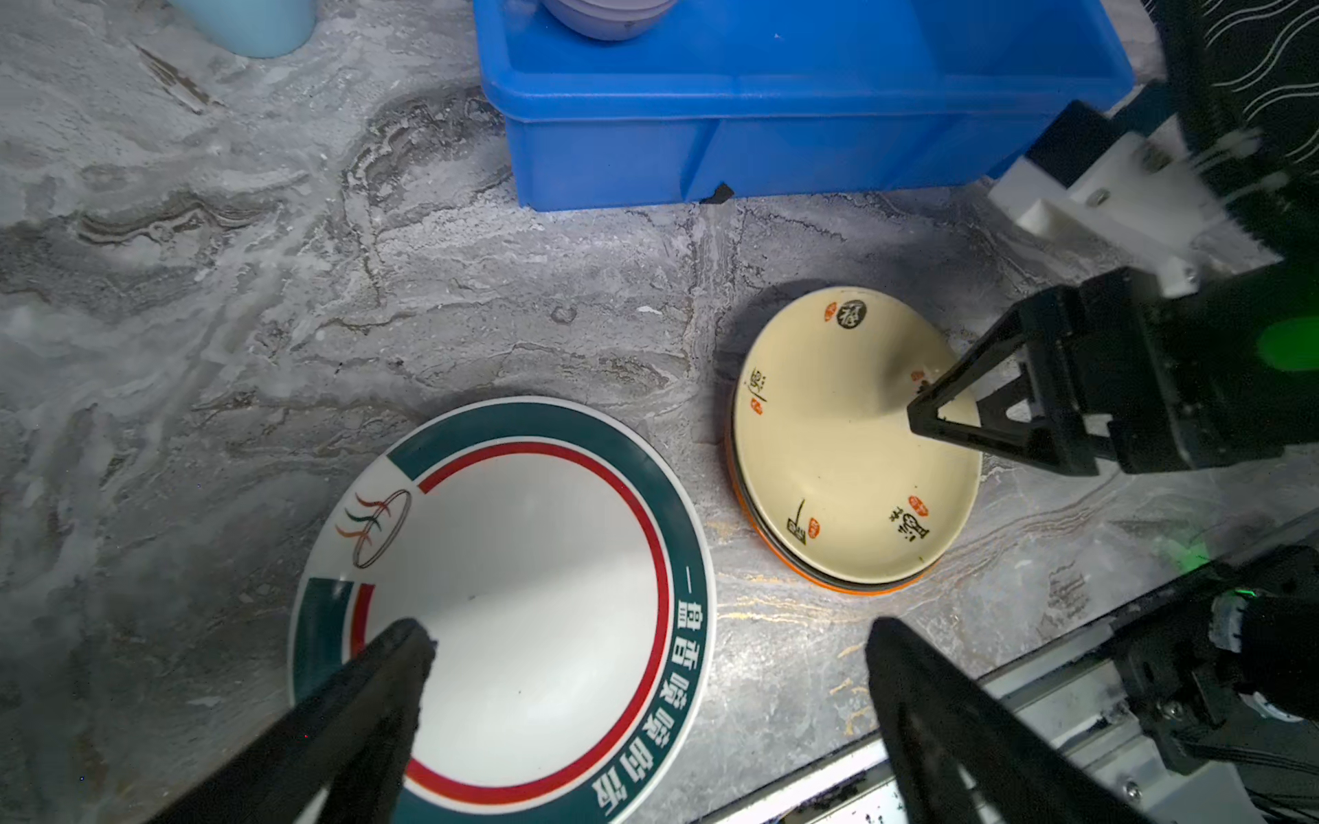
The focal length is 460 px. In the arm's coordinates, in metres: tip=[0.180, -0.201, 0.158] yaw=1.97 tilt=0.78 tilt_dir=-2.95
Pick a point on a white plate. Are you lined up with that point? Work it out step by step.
White plate: at (514, 584)
Spot straight below the gripper: (587, 584)
Offset right in the image ≈ -0.035 m
Offset up in the image ≈ 0.000 m
Image right, in the arm's axes = (cos(yaw), sin(yaw)) = (cos(1.97), sin(1.97)) = (-0.389, 0.921)
Image up, in the arm's axes = (-sin(yaw), cos(yaw)) = (-0.921, -0.389)
Move = offset right · image right + offset up · image up = -0.035 · (-0.389, 0.921) + 0.000 · (-0.921, -0.389) = (0.014, -0.032) m
Target = tip + move = (0.180, -0.201) + (0.014, -0.032) = (0.194, -0.233) m
Length of the move = √(0.014² + (-0.032)²) = 0.035 m
Lined up (within 0.02 m)? 0.035 ≥ 0.02, so no
